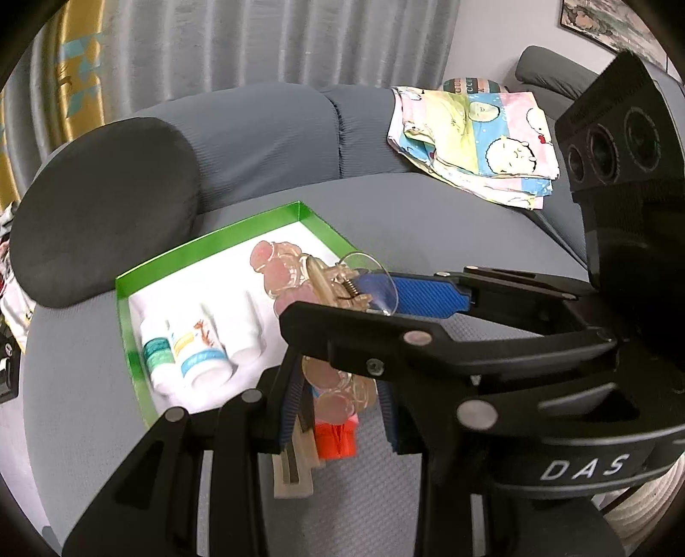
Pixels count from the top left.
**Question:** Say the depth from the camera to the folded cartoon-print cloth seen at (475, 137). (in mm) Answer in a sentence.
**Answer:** As far as I can tell, the folded cartoon-print cloth seen at (475, 137) is 676 millimetres from the camera.

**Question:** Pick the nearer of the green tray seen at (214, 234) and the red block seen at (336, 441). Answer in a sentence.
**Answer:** Between the green tray seen at (214, 234) and the red block seen at (336, 441), the one that comes first in depth is the red block.

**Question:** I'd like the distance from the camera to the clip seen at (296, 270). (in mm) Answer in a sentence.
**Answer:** The distance from the camera to the clip seen at (296, 270) is 123 millimetres.

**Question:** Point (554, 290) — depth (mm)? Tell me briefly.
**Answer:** The camera sees point (554, 290) at a depth of 99 millimetres.

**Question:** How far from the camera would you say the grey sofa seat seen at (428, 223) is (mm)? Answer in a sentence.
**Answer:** The distance between the lens and the grey sofa seat seen at (428, 223) is 497 millimetres.

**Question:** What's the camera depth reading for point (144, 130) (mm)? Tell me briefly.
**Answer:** The camera sees point (144, 130) at a depth of 282 millimetres.

